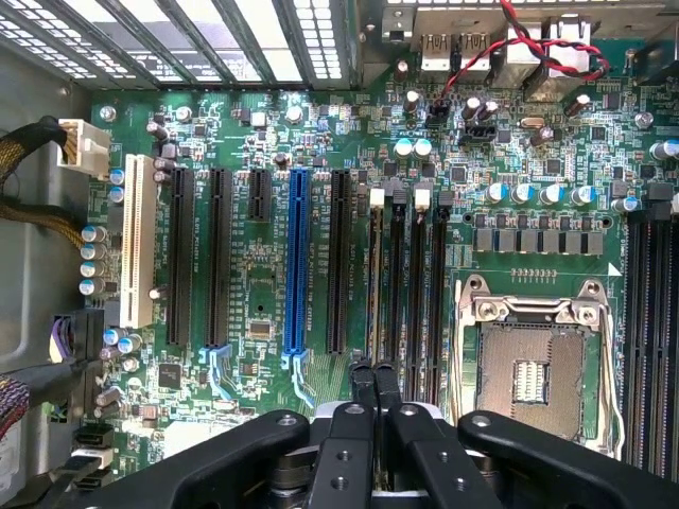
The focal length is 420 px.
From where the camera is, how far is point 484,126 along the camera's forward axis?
0.646 ft

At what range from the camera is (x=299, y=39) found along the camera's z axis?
0.164m

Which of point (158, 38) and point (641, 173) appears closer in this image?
point (158, 38)

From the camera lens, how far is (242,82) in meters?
0.209

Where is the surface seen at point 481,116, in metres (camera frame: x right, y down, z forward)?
(0.069, -0.070, 0.202)

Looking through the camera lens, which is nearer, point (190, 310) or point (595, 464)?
point (595, 464)

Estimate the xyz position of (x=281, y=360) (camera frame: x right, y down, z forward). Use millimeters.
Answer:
(-29, 51, 213)

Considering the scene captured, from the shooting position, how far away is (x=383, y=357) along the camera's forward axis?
0.208 metres

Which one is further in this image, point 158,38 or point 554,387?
point 554,387

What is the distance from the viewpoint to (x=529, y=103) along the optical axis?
0.672 ft

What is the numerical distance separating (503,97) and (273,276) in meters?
0.146

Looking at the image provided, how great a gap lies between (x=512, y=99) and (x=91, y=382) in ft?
0.839

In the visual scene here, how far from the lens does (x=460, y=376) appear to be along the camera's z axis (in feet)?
0.662

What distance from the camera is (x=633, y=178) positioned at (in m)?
0.201

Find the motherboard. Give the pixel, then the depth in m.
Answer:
[255,351], 0.215 m

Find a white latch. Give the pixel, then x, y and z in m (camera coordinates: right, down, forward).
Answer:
(376, 196), at (0.017, -0.029, 0.191)

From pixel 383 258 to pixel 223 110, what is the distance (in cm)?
11.3

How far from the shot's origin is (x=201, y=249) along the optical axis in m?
0.216

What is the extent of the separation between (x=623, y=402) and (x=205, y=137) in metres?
0.247

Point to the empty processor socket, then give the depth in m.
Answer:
(530,366), 0.202 m
